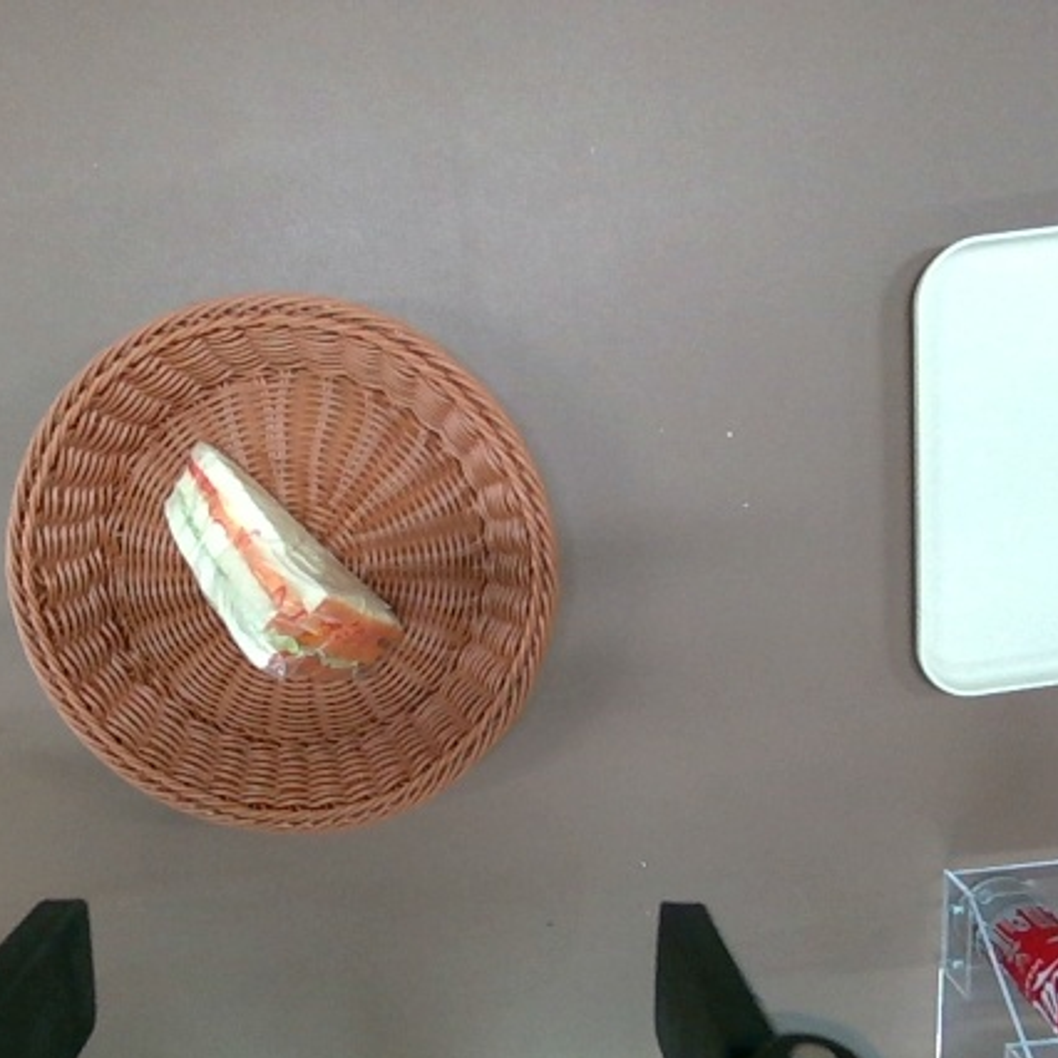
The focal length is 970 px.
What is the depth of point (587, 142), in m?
0.52
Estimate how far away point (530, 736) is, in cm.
59.7
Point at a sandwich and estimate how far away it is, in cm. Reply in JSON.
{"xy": [271, 567], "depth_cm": 45.8}
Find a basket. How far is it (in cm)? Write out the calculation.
Location: (100, 646)
Endpoints: (8, 562), (557, 562)
Size in the image = 557 - 8 = 549 px
Real size ≈ 29.2 cm
Distance from the camera = focal length × real size / size in the image = 970 × 29.2 / 549 = 51.6 cm
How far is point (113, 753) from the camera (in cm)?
53.6
